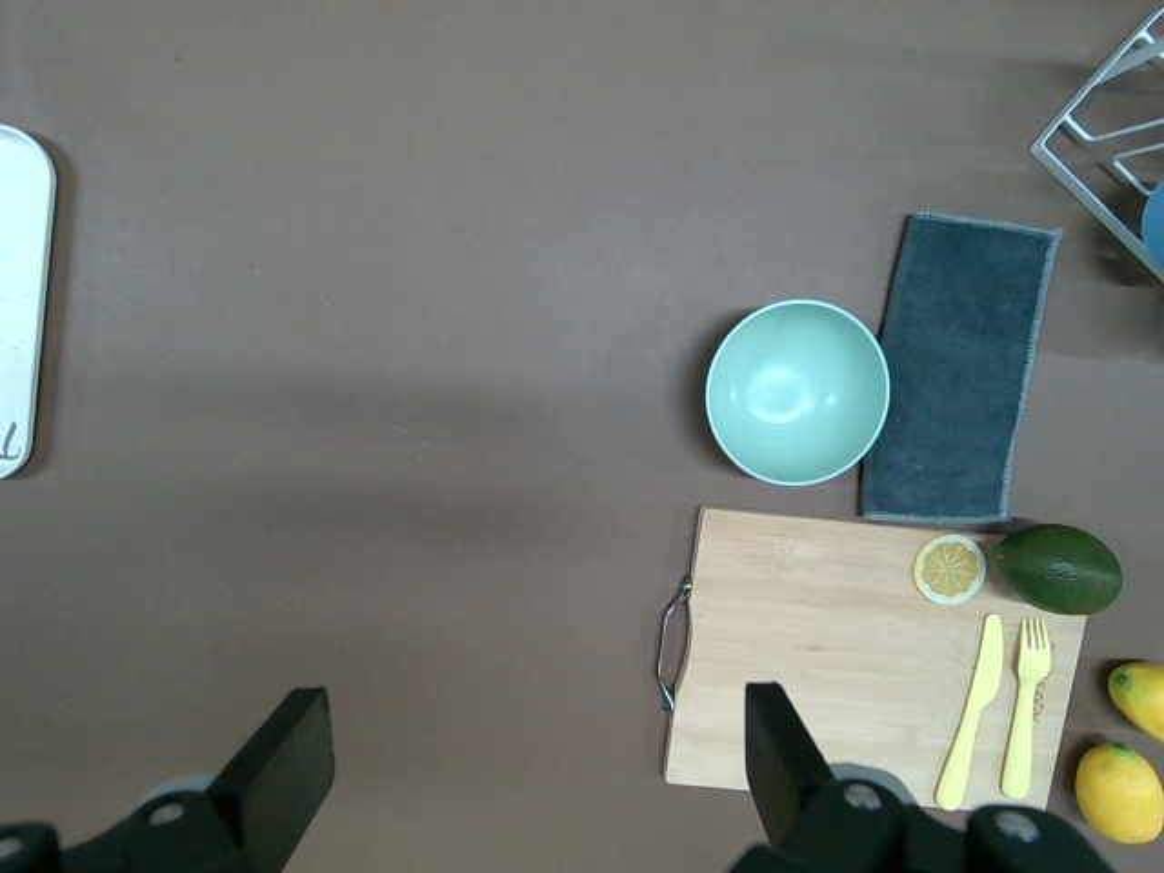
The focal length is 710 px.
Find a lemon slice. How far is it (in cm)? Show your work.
Location: (952, 562)
Opposite edges: (923, 594), (974, 544)
Apparent size = sqrt((974 - 923)^2 + (594 - 544)^2) = 71 px
Physical size ≈ 5.6 cm
Depth = focal length * physical size / apparent size = 710 * 5.6 / 71 = 56.0 cm
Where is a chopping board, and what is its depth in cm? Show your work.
Location: (806, 604)
Opposite edges: (868, 766), (890, 525)
Apparent size = sqrt((890 - 868)^2 + (766 - 525)^2) = 242 px
Physical size ≈ 20.6 cm
Depth = focal length * physical size / apparent size = 710 * 20.6 / 242 = 60.4 cm
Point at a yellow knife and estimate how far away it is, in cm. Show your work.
Location: (988, 672)
Opposite edges: (948, 807), (1000, 626)
Apparent size = sqrt((1000 - 948)^2 + (807 - 626)^2) = 188 px
Physical size ≈ 16.2 cm
Depth = focal length * physical size / apparent size = 710 * 16.2 / 188 = 61.2 cm
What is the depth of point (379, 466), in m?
0.554
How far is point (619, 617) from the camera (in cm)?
57.4
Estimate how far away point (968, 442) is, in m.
0.559
